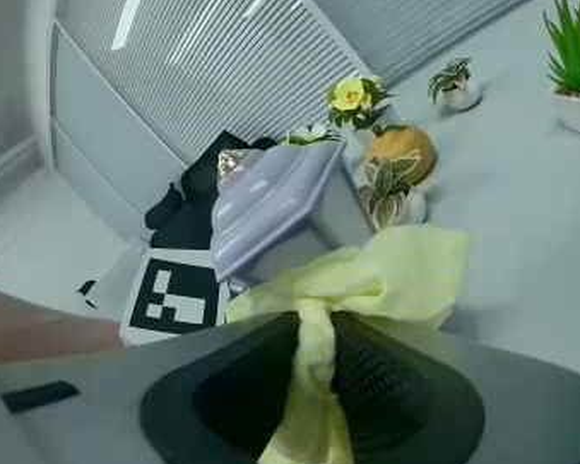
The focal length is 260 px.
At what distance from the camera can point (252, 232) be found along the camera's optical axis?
0.284 feet

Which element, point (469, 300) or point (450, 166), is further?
point (450, 166)

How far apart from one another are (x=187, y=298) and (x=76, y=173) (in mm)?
3134

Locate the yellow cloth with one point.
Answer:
[370, 273]

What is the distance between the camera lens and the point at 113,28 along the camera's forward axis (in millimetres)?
906

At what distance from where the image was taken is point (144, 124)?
1310 mm

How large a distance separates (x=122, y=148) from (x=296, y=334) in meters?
1.994

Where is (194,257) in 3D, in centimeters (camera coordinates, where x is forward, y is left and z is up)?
(19.1, 7.1, -2.0)

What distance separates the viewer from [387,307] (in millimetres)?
109

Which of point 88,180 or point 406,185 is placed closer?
point 406,185

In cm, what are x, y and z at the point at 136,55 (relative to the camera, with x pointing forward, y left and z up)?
(98.9, 78.3, 82.3)

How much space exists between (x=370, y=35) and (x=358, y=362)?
864 millimetres

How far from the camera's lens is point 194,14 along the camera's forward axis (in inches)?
29.60

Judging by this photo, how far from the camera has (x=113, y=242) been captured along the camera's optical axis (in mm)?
2897

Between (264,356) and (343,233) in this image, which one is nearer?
(264,356)

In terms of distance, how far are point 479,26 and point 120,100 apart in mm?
1728

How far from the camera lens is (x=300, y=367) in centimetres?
10.7

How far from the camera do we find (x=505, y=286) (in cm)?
15.7
